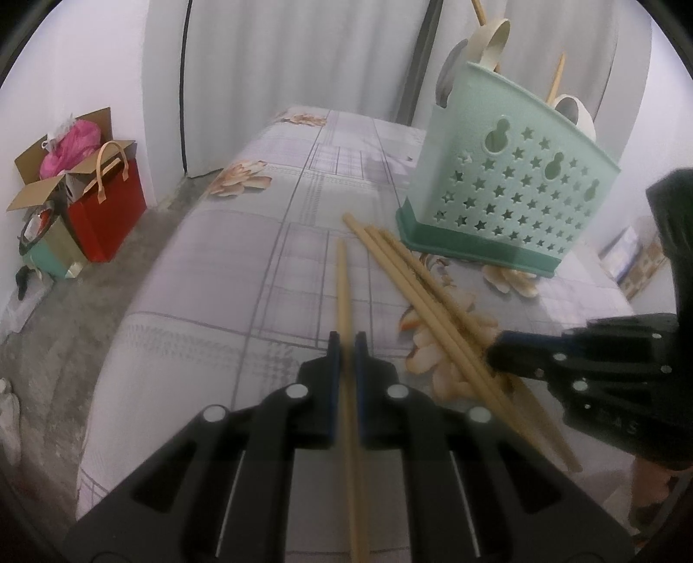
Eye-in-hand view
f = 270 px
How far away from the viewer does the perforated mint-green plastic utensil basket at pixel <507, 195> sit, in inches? Approx. 6.5 in.
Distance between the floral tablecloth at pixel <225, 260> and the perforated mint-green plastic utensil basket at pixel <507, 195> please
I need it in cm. Approx. 20.0 cm.
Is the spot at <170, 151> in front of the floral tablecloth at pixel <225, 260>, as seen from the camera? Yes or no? No.
